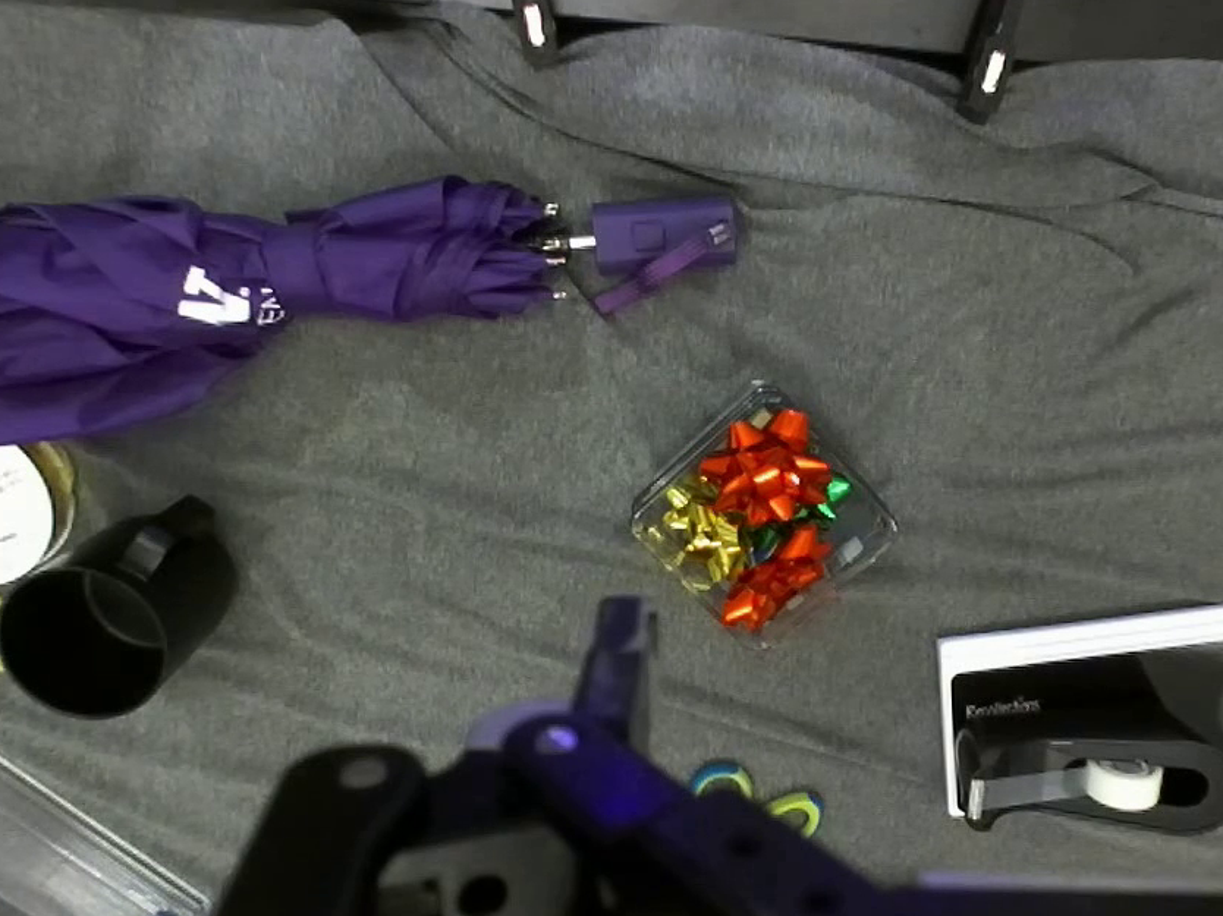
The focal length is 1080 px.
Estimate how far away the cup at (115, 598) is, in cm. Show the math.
Real size ≈ 8.5 cm
Endpoints: (82, 545), (165, 679)
Apparent size = √((165 − 82)² + (679 − 545)²) = 158 px
Depth = focal length × real size ÷ apparent size = 1080 × 8.5 ÷ 158 = 58.1 cm
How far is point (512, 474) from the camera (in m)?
0.618
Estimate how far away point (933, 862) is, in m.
0.718
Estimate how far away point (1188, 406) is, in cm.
62.8
